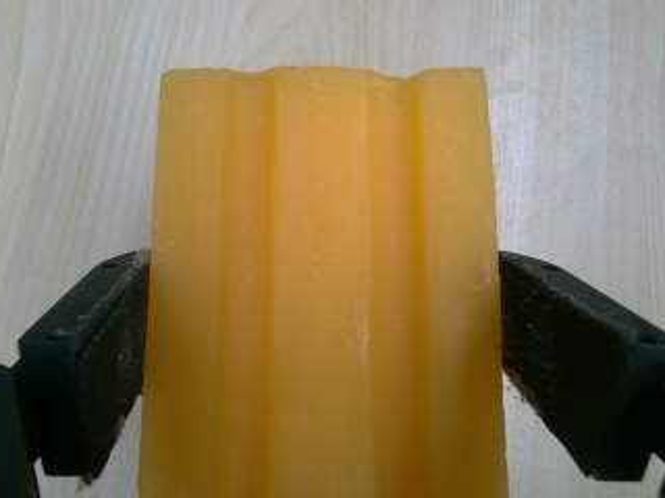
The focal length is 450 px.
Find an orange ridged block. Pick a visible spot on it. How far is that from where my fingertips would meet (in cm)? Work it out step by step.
Where the fingertips would meet: pixel (321, 279), depth ≈ 11.4 cm
Orange ridged block: pixel (323, 393), depth ≈ 7.7 cm
Forward = object depth - fingertip depth = 7.7 - 11.4 = -3.7 cm
Right of the fingertips ≈ -0.3 cm
Down from the fingertips ≈ 1.7 cm
Straight-line distance = √(forward² + right² + down²) = √((-3.7)² + (-0.3)² + 1.7²) = 4.1 cm
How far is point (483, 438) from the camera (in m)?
0.076
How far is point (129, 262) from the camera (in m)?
0.087
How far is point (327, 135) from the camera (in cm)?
8.4
